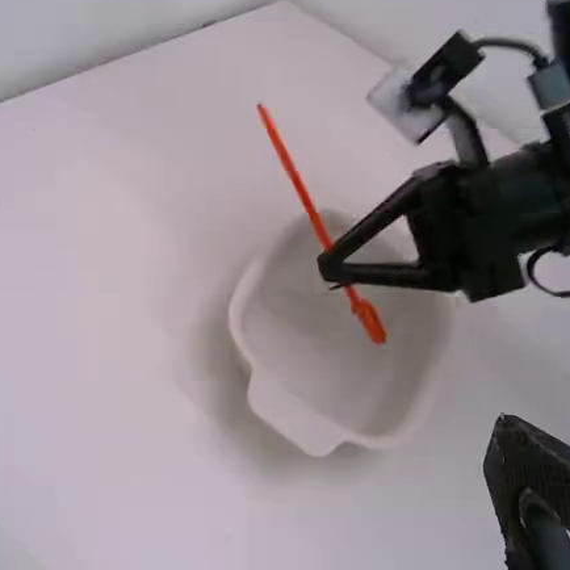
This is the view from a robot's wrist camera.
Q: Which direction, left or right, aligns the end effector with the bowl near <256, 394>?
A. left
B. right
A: B
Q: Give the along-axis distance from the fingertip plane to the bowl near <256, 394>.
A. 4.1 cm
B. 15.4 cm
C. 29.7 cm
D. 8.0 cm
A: B
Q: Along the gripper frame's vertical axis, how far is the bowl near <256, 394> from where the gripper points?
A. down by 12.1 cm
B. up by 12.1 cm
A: A
